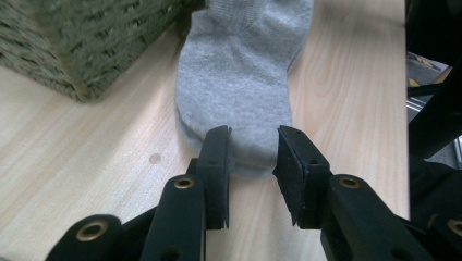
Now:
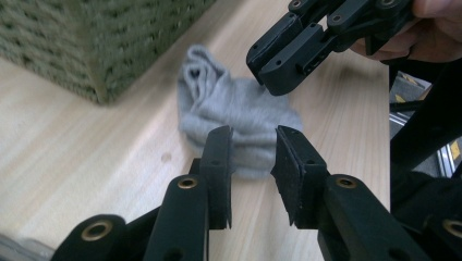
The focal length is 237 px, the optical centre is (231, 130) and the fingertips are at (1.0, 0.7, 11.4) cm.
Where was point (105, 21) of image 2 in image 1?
[73, 6]
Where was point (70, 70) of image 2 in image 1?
[43, 64]
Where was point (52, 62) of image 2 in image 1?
[23, 56]
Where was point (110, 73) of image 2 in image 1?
[88, 66]
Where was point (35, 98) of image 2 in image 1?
[10, 97]
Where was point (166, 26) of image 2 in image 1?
[153, 11]
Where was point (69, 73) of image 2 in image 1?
[42, 67]
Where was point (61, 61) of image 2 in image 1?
[32, 54]
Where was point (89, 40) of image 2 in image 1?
[55, 29]
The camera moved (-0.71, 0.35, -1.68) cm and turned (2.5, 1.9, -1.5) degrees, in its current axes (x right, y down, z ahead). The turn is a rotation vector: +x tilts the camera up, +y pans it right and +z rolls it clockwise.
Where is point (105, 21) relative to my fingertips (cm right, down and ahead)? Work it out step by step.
Match in image 1: (73, 6)
Lens distortion: small
With the camera's turn undone = (73, 6) rotated by (-2.5, -1.9, 1.5) degrees = (68, 12)
Shift in x = 68 - 105 = -37 px
Pixels from centre = 68 - 231 = -163 px
Depth = (focal length * move right - pixels from centre * move ahead) / shift = (237 * (-0.71) - (-163) * (-1.68)) / (-37) = (-168.27 - 273.84) / (-37) = -442.11 / (-37) = 11.9 cm
Right of the camera = (x - centre x) * depth / focal length = (105 - 231) * 11.9 / 237 = -6.3 cm
Down from the camera = (y - centre y) * depth / focal length = (21 - 130) * 11.9 / 237 = -5.5 cm
From the fingertips = (right, down, depth) - fingertips = (-6.3, -5.5, 11.9) - (1.0, 0.7, 11.4) = (-7.3, -6.2, 0.5) cm
Between the fingers? no
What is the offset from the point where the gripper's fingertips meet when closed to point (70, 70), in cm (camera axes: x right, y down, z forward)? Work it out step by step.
Match in image 1: (43, 64)
Lens distortion: small
With the camera's turn undone = (43, 64) rotated by (-2.5, -1.9, 1.5) degrees = (34, 68)
Shift in x = 34 - 70 = -36 px
Pixels from centre = 34 - 231 = -197 px
Depth = (focal length * move right - pixels from centre * move ahead) / shift = (237 * (-0.71) - (-197) * (-1.68)) / (-36) = (-168.27 - 330.96) / (-36) = -499.23 / (-36) = 13.9 cm
Right of the camera = (x - centre x) * depth / focal length = (70 - 231) * 13.9 / 237 = -9.4 cm
Down from the camera = (y - centre y) * depth / focal length = (70 - 130) * 13.9 / 237 = -3.5 cm
From the fingertips = (right, down, depth) - fingertips = (-9.4, -3.5, 13.9) - (1.0, 0.7, 11.4) = (-10.4, -4.2, 2.5) cm
Between the fingers? no
